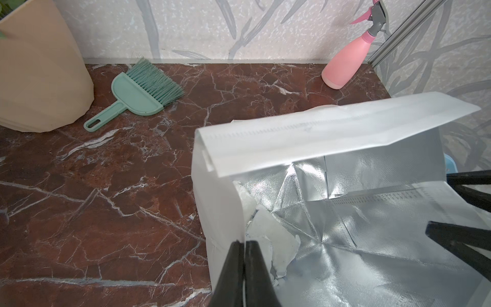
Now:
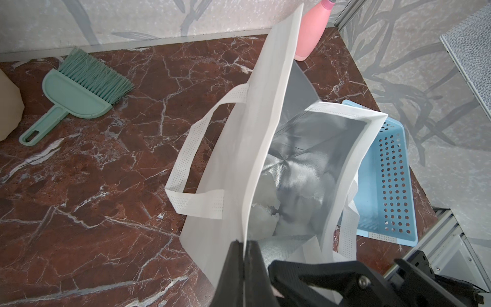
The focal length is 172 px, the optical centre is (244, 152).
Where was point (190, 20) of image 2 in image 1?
[238, 46]
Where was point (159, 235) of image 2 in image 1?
[187, 236]
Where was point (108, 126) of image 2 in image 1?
[156, 124]
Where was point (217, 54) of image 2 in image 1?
[258, 76]
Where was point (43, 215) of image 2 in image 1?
[86, 195]
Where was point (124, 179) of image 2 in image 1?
[163, 174]
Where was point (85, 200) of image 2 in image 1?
[125, 188]
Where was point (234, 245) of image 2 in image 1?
on the gripper
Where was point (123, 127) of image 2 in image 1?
[170, 126]
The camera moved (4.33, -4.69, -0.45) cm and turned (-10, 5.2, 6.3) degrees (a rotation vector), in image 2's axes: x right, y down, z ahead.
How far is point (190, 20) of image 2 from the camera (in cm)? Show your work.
In image 1: (238, 46)
Lens distortion: small, but non-square pixels can throw off triangulation
Estimated depth ≈ 44.1 cm
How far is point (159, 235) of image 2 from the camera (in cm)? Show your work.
In image 1: (187, 236)
Lens distortion: small, but non-square pixels can throw off triangulation
Estimated depth ≈ 32.1 cm
